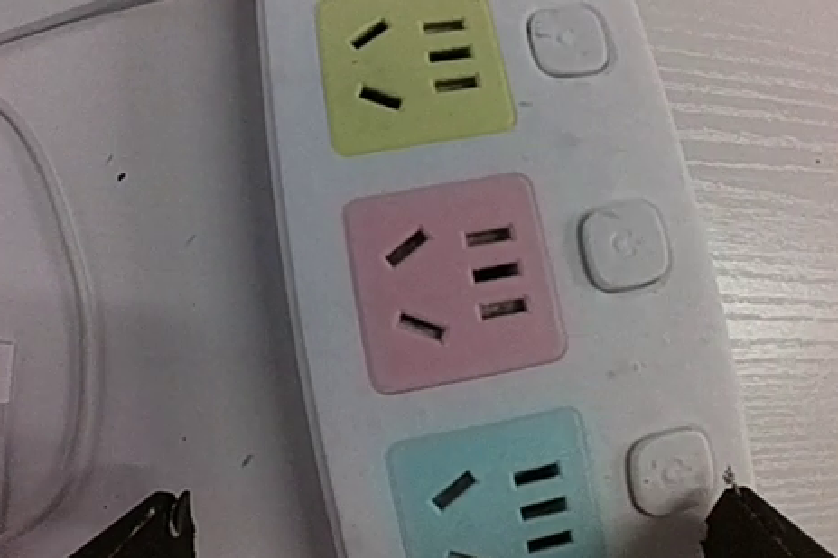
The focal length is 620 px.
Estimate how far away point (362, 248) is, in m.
0.103
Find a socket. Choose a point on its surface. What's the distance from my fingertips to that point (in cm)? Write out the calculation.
Where the fingertips would meet: pixel (448, 537), depth: about 9.3 cm
Socket: pixel (468, 250), depth: about 10.4 cm
Ahead = object depth - fingertip depth = 10.4 - 9.3 = 1.1 cm
Right of the fingertips: about 0.3 cm
Down from the fingertips: about -4.8 cm
Straight-line distance = sqrt(ahead^2 + right^2 + down^2) = sqrt(1.1^2 + 0.3^2 + (-4.8)^2) = 4.9 cm
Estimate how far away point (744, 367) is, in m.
0.133
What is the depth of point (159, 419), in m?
0.122
